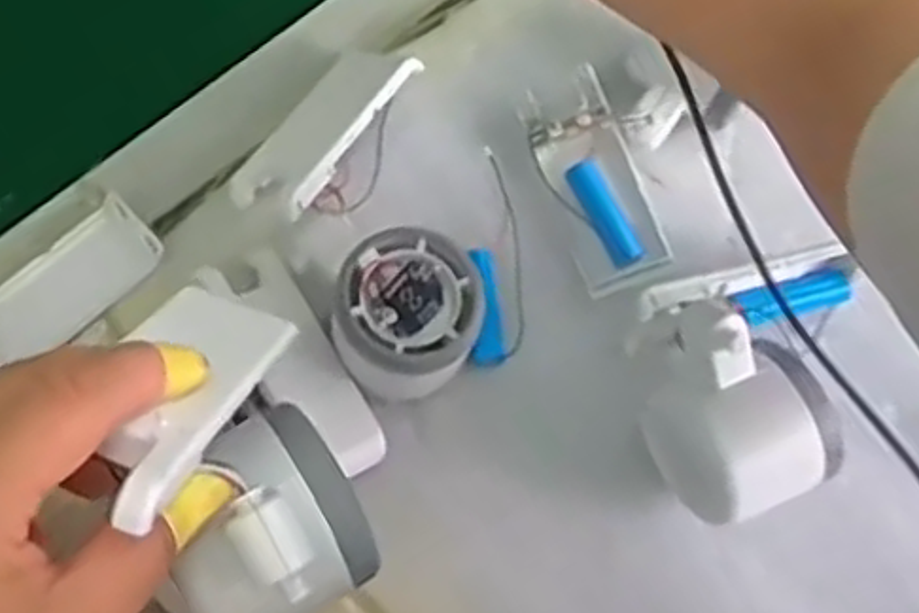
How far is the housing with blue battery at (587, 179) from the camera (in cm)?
48.5
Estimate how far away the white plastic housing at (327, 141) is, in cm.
49.3
